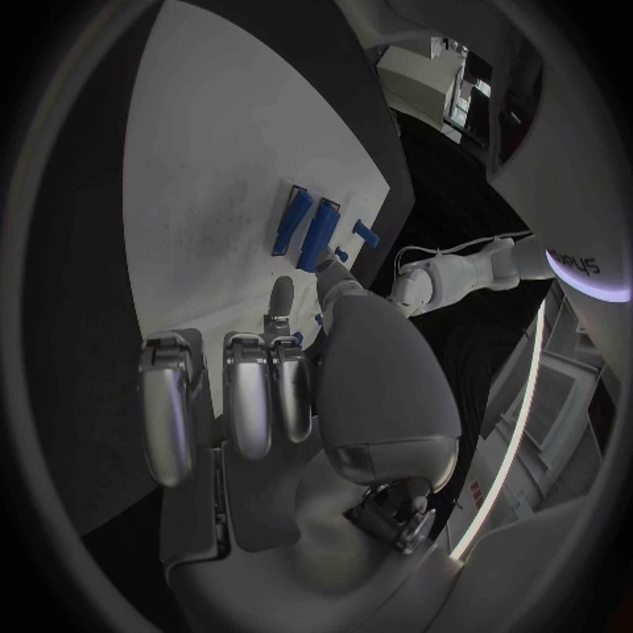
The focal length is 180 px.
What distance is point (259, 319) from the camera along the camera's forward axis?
197 millimetres

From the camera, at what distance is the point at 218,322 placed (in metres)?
0.149

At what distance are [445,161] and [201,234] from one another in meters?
1.555

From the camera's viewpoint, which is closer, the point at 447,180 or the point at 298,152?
the point at 298,152

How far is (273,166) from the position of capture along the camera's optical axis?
0.377 feet

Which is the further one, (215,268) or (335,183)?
(335,183)

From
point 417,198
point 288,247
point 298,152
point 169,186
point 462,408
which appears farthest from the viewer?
point 417,198

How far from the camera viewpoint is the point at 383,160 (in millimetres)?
232

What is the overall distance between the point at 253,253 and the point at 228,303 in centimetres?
4.7

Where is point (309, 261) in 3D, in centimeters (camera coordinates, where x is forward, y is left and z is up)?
(18.1, 0.3, 4.5)

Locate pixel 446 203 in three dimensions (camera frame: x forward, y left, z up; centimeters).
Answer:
(96.9, -96.7, 64.7)

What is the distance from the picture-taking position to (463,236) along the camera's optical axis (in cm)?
96.0

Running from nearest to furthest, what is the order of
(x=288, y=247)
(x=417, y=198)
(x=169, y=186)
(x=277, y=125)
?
(x=169, y=186), (x=277, y=125), (x=288, y=247), (x=417, y=198)

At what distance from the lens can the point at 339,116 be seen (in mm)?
127

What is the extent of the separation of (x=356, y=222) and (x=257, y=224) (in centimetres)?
18.0

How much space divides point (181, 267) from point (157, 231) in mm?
29

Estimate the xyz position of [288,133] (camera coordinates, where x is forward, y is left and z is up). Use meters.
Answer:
(0.106, 0.018, 0.109)

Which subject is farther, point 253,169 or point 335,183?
point 335,183

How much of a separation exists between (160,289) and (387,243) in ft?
1.981

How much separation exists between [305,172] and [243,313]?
0.122 meters

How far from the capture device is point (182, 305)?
11.8 centimetres

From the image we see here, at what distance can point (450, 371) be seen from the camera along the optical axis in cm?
93.3

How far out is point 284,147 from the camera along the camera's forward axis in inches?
4.36
